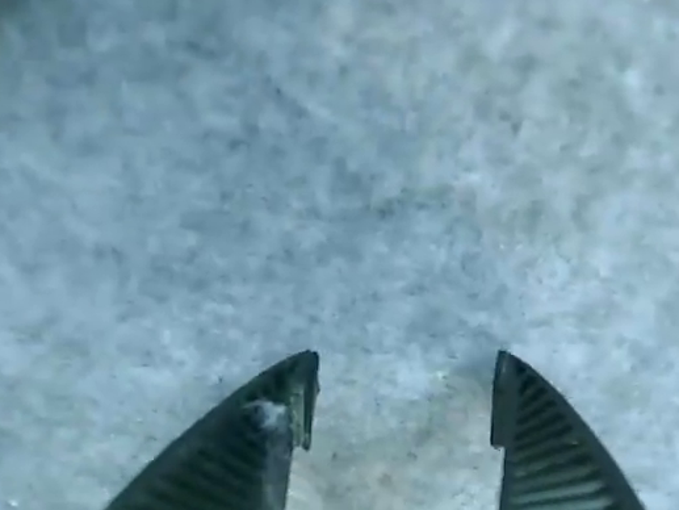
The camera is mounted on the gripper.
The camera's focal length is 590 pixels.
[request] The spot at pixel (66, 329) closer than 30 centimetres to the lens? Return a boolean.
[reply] True
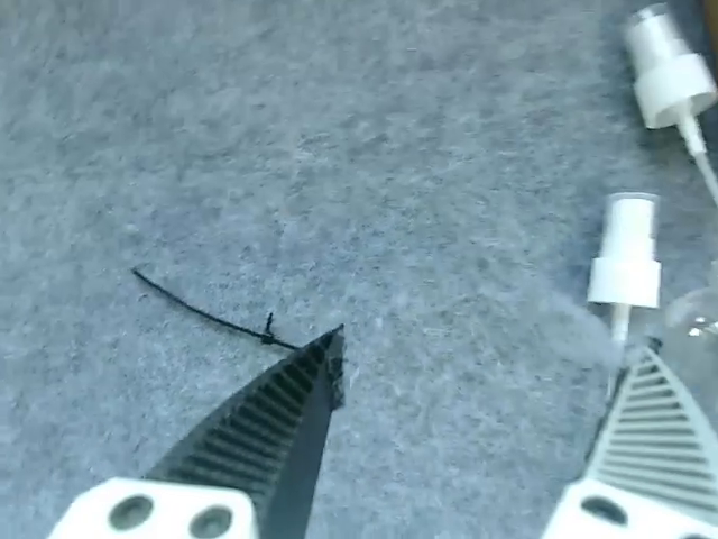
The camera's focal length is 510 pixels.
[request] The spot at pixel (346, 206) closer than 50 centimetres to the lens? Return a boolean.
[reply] True
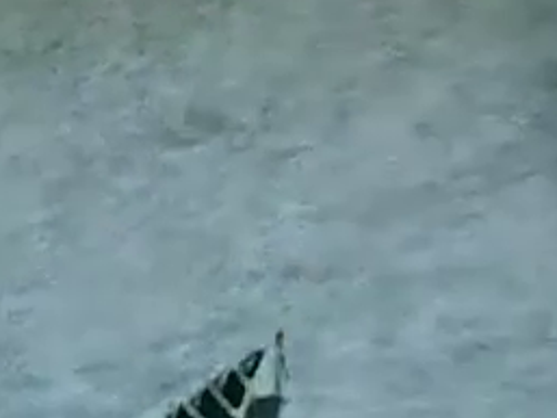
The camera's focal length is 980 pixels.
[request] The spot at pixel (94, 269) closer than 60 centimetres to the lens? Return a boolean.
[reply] True
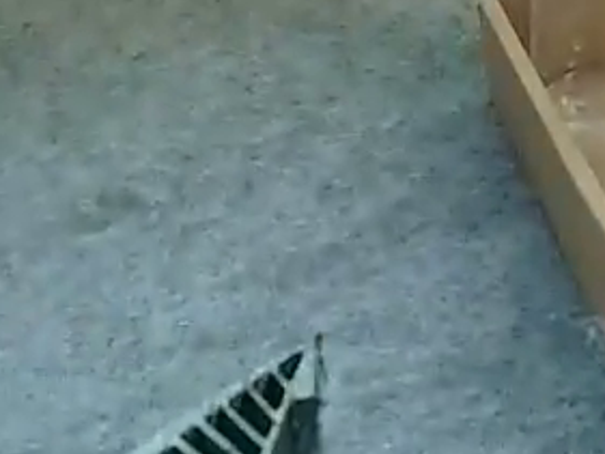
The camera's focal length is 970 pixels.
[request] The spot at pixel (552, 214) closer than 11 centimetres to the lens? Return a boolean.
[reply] False
